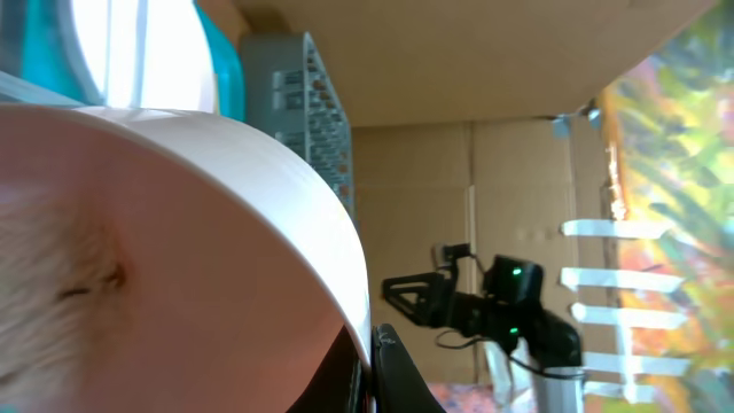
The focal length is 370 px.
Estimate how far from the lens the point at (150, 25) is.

It's roughly 33.2 cm from the lens.

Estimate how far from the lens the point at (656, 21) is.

It's roughly 64.9 cm from the lens.

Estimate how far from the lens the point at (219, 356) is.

It's roughly 13.5 cm from the lens.

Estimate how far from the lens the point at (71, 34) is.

It's roughly 25.0 cm from the lens.

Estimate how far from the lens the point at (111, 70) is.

It's roughly 29.2 cm from the lens.

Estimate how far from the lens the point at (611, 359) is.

It's roughly 108.4 cm from the lens.

